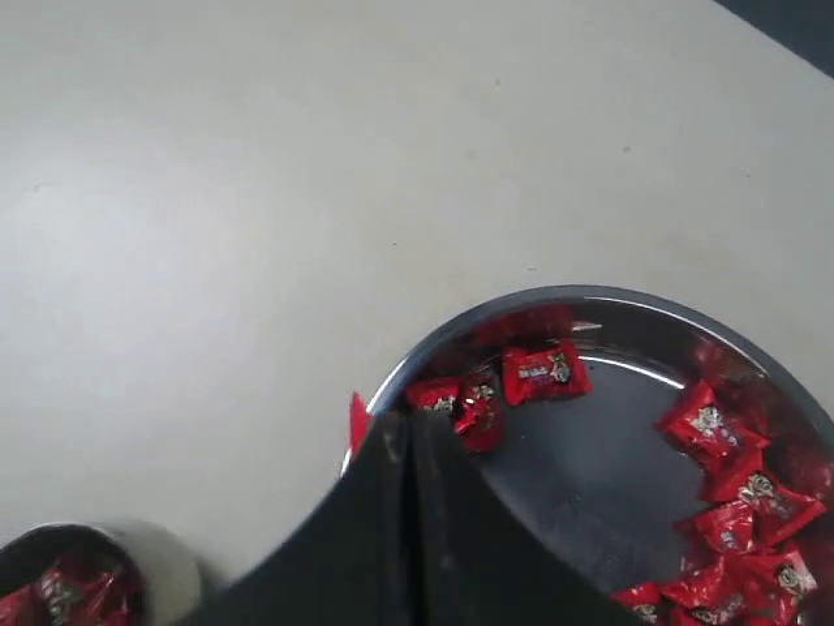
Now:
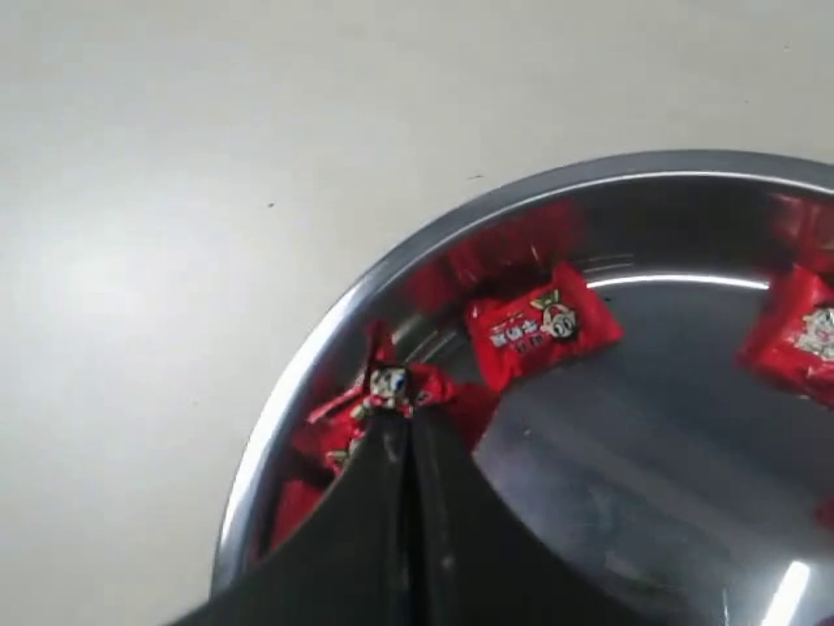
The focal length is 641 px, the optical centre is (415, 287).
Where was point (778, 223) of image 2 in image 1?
[694, 351]
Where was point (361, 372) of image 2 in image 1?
[438, 369]
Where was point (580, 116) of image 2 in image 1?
[597, 253]
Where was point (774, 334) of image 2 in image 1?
[680, 415]
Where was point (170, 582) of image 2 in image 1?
[267, 472]
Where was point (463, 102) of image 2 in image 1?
[527, 220]
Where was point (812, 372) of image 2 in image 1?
[695, 440]
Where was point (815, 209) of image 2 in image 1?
[717, 349]
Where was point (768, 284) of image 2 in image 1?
[683, 386]
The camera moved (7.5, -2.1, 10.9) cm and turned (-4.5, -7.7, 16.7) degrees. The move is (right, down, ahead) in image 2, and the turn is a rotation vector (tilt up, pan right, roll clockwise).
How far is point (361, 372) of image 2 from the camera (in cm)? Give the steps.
Match in image 1: (438, 369)
Lens distortion: small
Without the rotation = (438, 369) rotated by (4.5, 7.7, -16.7) degrees = (539, 297)
Parallax in x = 539 - 361 = 178 px
Pixels from centre = 539 - 415 = 124 px
Depth = (focal length × move right - pixels from centre × move ahead) / parallax = (641 × 7.5 - 124 × 10.9) / 178 = (4807.5 - 1351.6) / 178 = 3455.9 / 178 = 19.4 cm
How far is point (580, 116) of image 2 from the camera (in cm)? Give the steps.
Match in image 1: (597, 253)
Lens distortion: small
Without the rotation = (597, 253) rotated by (4.5, 7.7, -16.7) degrees = (669, 133)
Parallax in x = 669 - 580 = 89 px
Pixels from centre = 669 - 415 = 254 px
Depth = (focal length × move right - pixels from centre × move ahead) / parallax = (641 × 7.5 - 254 × 10.9) / 89 = (4807.5 - 2768.6) / 89 = 2038.9 / 89 = 22.9 cm
